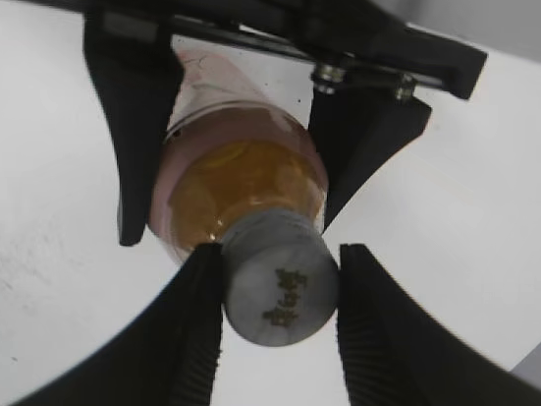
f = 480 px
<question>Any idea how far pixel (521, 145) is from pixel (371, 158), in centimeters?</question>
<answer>About 27.1 cm.</answer>
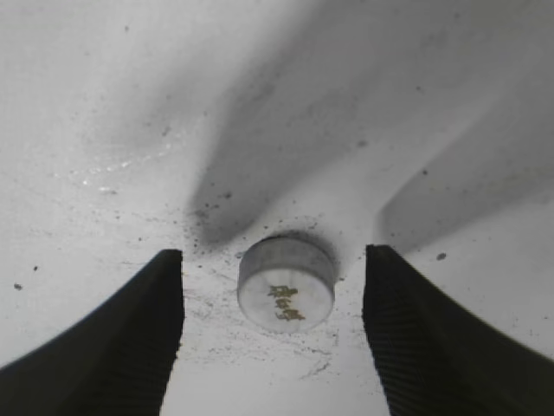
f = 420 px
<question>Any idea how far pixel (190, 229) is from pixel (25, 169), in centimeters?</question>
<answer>About 4.8 cm.</answer>
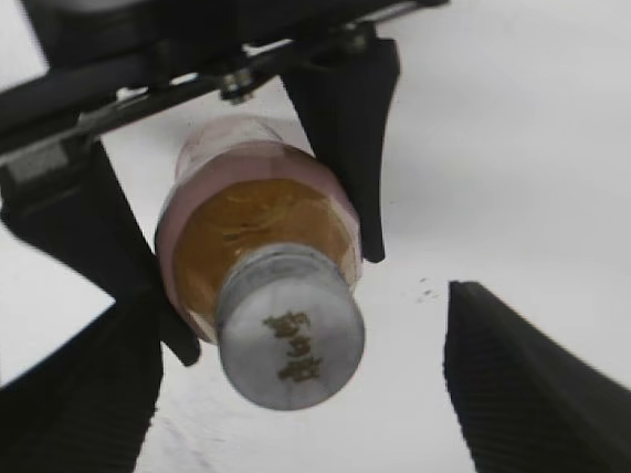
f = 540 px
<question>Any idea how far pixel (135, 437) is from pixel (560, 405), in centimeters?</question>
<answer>About 7.4 cm.</answer>
